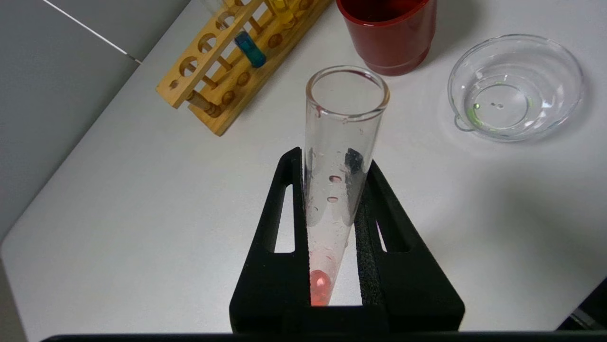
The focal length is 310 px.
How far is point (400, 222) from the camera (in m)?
0.090
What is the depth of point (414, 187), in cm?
28.2
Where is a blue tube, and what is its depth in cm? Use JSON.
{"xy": [243, 39], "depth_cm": 32.8}
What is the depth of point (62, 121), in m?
0.467
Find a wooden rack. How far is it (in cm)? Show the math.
Position in the image: (230, 88)
Opposite edges: (210, 19), (274, 71)
Apparent span = √((274 - 210)² + (71 - 19)²) = 82 px
True span ≈ 9.1 cm
Depth = focal length × true span / apparent span = 310 × 9.1 / 82 = 34.4 cm
